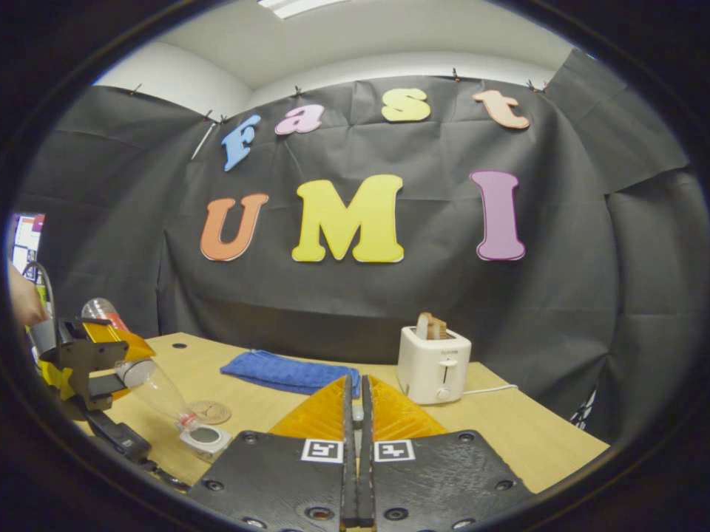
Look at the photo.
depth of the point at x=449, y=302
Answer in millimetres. 600 millimetres
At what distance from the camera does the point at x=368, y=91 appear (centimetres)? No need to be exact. 81 centimetres
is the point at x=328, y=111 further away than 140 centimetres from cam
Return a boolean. false
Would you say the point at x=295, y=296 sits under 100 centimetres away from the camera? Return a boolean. true
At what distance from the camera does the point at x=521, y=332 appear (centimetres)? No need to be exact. 52 centimetres
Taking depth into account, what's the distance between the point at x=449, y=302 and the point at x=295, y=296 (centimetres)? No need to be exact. 45 centimetres
